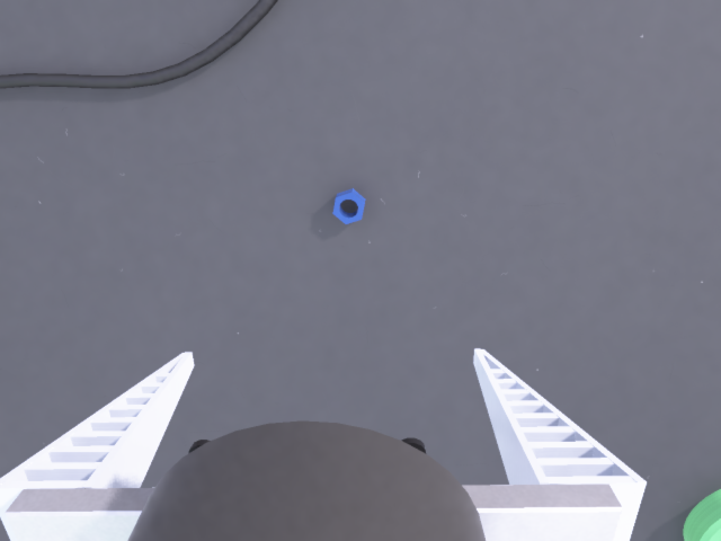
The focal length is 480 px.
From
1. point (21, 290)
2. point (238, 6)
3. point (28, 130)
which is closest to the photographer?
point (238, 6)

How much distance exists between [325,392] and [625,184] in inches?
8.66

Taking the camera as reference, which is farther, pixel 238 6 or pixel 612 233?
pixel 612 233

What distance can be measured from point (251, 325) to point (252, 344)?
14 mm

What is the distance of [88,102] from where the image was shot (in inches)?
10.09

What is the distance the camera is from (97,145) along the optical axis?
0.872 feet

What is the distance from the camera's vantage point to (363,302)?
11.67 inches

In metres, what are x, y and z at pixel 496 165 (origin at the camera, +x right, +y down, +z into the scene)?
(0.072, -0.056, 0.258)

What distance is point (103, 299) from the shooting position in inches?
12.03

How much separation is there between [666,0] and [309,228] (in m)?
0.205

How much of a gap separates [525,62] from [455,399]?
20.7 cm

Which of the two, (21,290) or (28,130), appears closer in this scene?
(28,130)

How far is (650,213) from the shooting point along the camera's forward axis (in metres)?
0.264

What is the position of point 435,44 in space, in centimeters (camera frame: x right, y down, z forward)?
(3.6, -11.0, 23.6)

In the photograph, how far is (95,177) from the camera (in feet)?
0.896

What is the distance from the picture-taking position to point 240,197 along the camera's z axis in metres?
0.273

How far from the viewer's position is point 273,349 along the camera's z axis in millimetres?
314
